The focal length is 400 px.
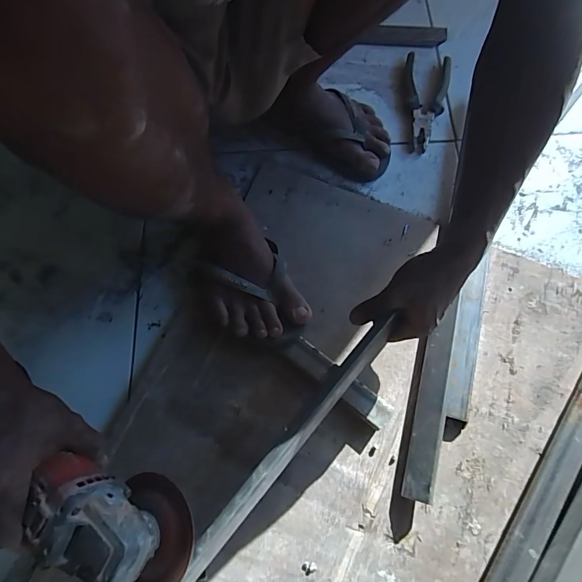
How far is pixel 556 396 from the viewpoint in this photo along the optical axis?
51.3 centimetres

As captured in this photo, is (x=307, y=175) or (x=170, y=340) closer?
(x=170, y=340)

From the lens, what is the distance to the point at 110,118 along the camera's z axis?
7.62 inches

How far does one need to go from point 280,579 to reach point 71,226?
56.5 cm

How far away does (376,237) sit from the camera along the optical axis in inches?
23.14

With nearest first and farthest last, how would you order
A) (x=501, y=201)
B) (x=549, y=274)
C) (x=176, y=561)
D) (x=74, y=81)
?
(x=74, y=81) < (x=176, y=561) < (x=501, y=201) < (x=549, y=274)

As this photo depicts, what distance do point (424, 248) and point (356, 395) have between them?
0.780ft

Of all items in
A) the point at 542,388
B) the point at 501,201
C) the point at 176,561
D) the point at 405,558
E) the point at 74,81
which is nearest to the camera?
the point at 74,81

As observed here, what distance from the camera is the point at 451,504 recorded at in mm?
473

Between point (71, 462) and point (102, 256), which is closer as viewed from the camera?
point (71, 462)

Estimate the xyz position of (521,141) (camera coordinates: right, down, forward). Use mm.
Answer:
(212, -137, 366)

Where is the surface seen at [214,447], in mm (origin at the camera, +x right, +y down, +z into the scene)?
(-95, 193, 493)

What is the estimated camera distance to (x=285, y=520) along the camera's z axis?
46.8 centimetres

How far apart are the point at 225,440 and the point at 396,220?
0.393m

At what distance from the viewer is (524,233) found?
596 millimetres

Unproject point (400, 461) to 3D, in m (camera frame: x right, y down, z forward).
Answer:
(0.133, 0.208, 0.486)

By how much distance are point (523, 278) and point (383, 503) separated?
1.187 feet

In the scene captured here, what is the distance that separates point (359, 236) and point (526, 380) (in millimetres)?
293

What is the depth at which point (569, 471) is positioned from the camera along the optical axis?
0.469 m

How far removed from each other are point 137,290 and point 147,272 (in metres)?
0.030

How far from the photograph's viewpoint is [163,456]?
48.3 centimetres

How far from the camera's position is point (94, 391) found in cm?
52.7

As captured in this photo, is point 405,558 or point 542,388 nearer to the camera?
point 405,558
